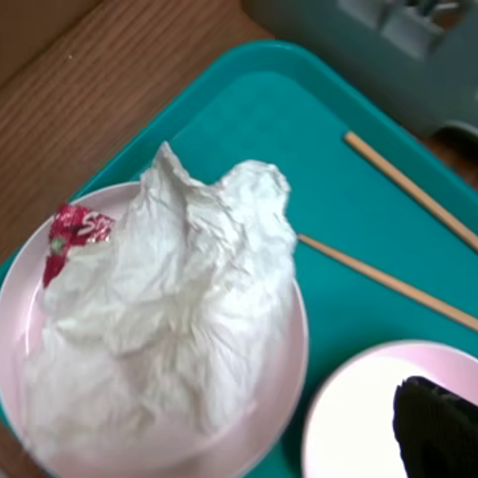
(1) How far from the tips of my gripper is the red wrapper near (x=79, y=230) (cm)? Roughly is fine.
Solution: 17
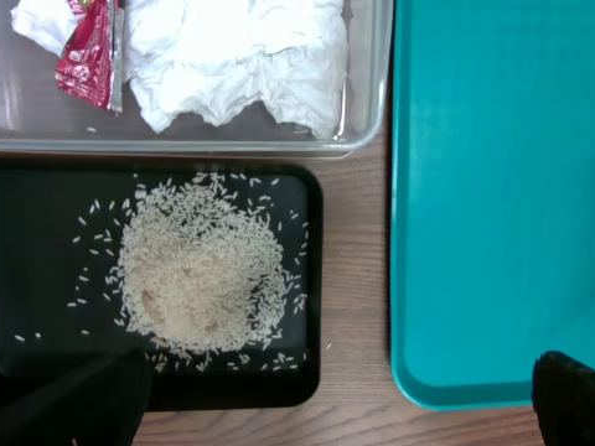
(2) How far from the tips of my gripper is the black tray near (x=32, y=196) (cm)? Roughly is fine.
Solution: 32
